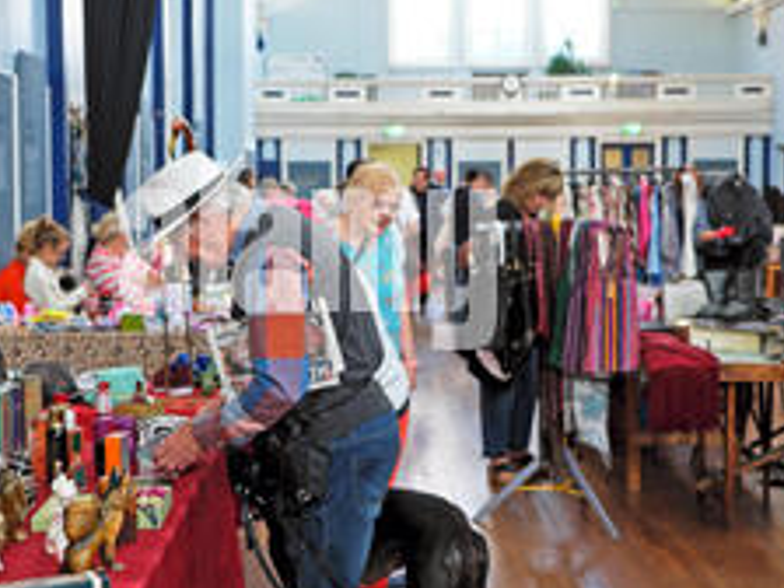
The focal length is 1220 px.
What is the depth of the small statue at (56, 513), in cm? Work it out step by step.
Edges: (65, 473), (51, 557)
Physical size: about 15.5 cm
Apparent size = sqrt((65 - 51)^2 + (557 - 473)^2) = 85 px
Distance = focal length * physical size / apparent size = 1220 * 15.5 / 85 = 222.5 cm
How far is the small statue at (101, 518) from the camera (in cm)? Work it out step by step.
Edges: (107, 478), (107, 569)
Physical size: about 15.8 cm
Apparent size = 569 - 478 = 91 px
Distance = focal length * physical size / apparent size = 1220 * 15.8 / 91 = 211.8 cm
